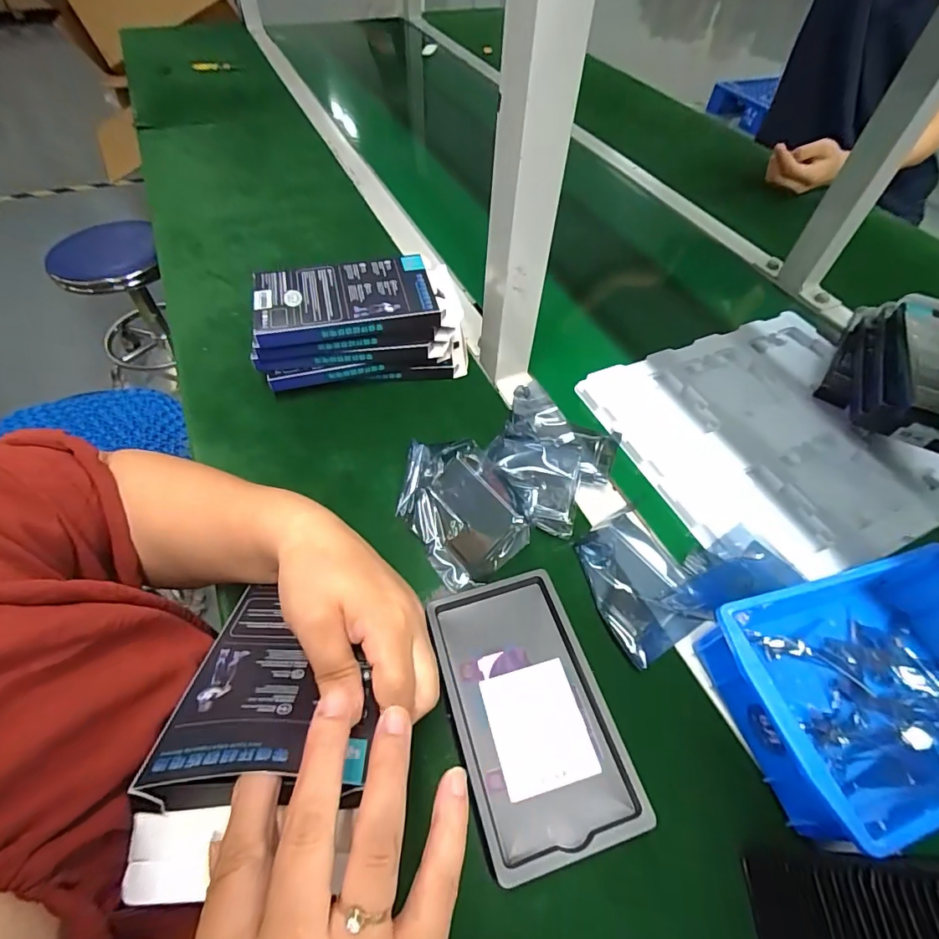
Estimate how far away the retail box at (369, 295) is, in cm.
46.0
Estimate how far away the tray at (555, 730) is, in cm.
30.7
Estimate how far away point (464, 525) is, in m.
0.373
